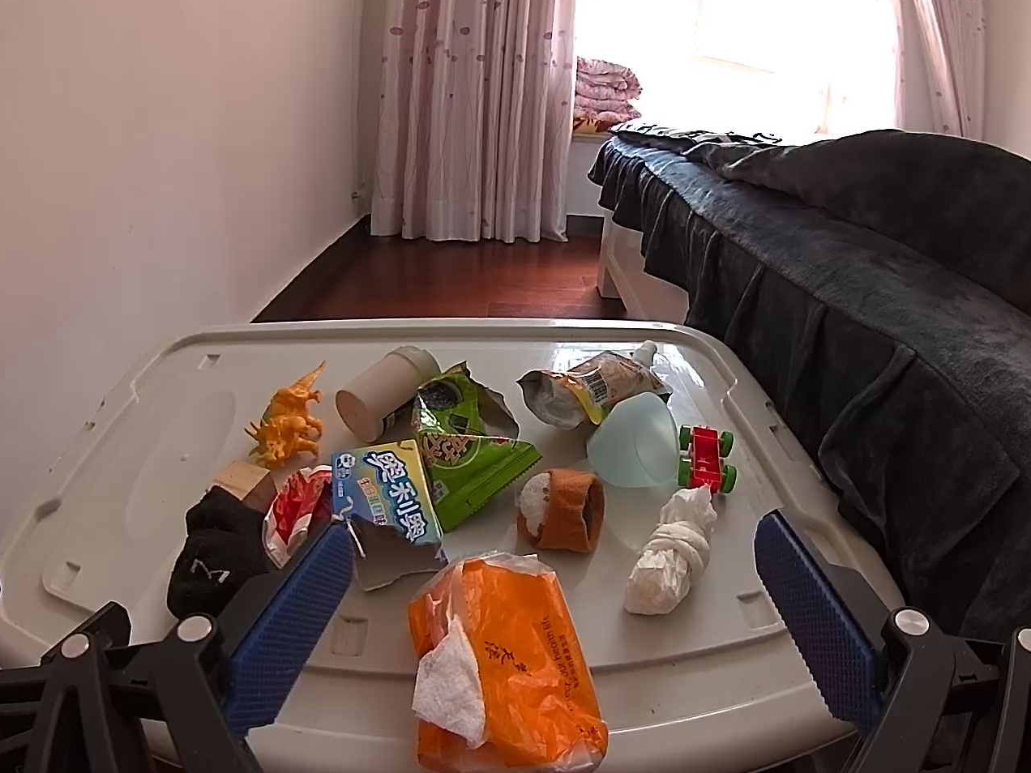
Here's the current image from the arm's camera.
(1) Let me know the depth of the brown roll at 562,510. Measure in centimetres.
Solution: 27.5 centimetres.
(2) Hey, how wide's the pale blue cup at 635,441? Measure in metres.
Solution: 0.062 metres.
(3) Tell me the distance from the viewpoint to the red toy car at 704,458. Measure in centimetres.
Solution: 34.2 centimetres.
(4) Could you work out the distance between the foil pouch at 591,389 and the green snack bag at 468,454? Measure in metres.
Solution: 0.096 metres.
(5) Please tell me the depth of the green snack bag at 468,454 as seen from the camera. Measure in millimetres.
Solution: 311 millimetres.
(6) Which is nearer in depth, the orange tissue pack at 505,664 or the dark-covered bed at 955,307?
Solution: The orange tissue pack.
